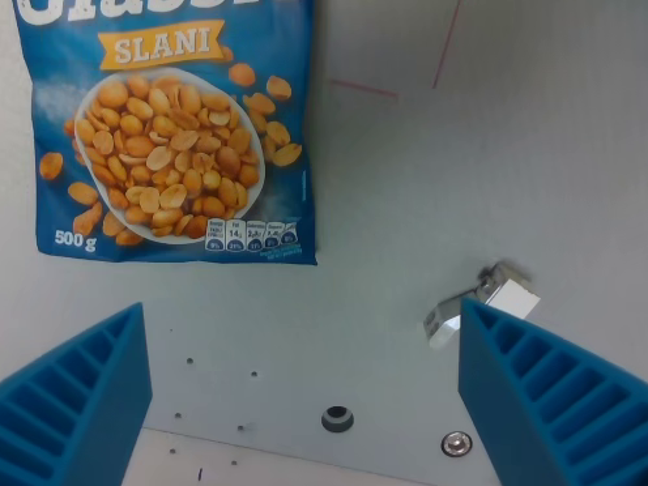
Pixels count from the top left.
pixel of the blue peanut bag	x=171, y=99
